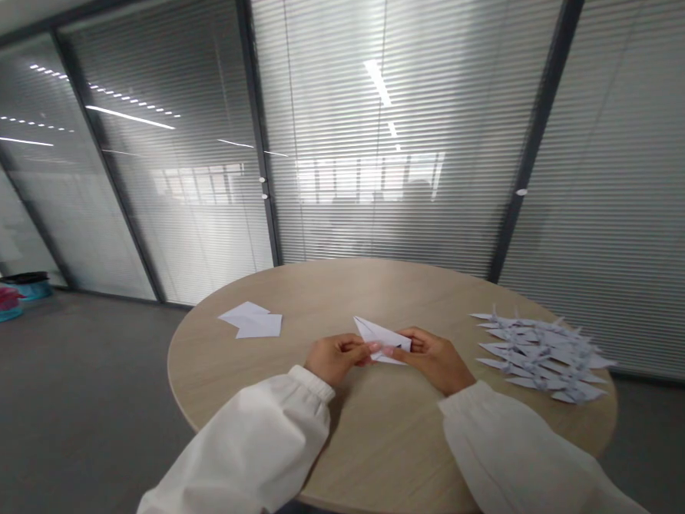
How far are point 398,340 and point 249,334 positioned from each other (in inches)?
11.93

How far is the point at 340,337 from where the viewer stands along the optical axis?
0.349 meters

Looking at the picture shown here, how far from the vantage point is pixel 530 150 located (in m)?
0.950

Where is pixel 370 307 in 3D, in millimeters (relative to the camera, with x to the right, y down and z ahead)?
(67, 166, 610)

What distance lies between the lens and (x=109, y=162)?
1.441 m

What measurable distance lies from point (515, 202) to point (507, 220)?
9.6 centimetres

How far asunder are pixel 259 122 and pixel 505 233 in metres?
1.273

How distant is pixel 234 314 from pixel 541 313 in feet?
2.240

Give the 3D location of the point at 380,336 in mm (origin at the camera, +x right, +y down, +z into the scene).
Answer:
(53, 149, 353)

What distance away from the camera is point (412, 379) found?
0.387m

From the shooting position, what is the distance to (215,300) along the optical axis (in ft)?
2.047

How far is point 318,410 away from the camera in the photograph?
0.272 m

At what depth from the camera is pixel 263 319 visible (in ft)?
1.778

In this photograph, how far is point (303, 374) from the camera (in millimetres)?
301

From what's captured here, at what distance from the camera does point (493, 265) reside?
1146mm

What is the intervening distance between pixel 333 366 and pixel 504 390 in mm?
267

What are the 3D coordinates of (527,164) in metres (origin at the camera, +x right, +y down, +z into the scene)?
(0.686, -0.457, 0.969)
